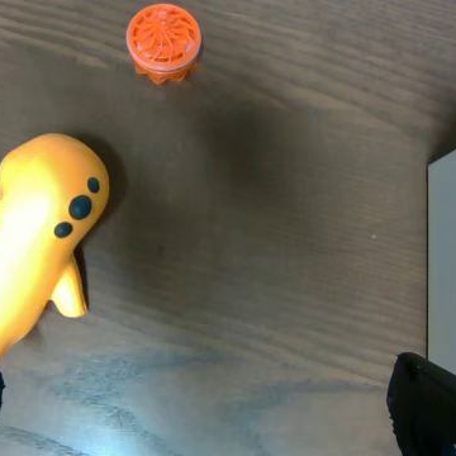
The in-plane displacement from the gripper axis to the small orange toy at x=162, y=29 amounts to 1.8cm to the left and 7.1cm up.
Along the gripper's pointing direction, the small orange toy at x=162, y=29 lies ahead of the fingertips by 24.3cm.
